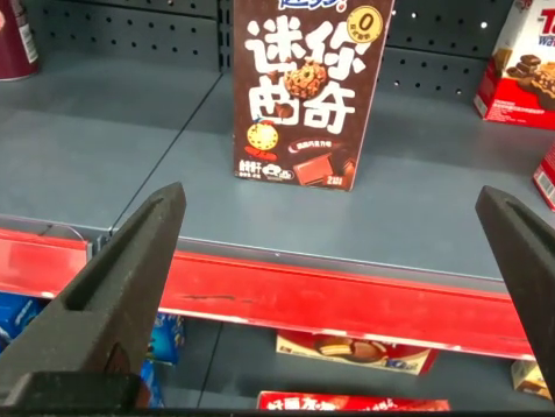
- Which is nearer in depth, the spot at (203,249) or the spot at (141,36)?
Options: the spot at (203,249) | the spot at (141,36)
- the spot at (203,249)
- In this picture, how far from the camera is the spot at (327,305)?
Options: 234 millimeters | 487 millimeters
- 234 millimeters
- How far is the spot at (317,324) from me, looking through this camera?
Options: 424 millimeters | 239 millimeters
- 239 millimeters
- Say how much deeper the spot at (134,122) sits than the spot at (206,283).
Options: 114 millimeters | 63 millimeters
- 114 millimeters
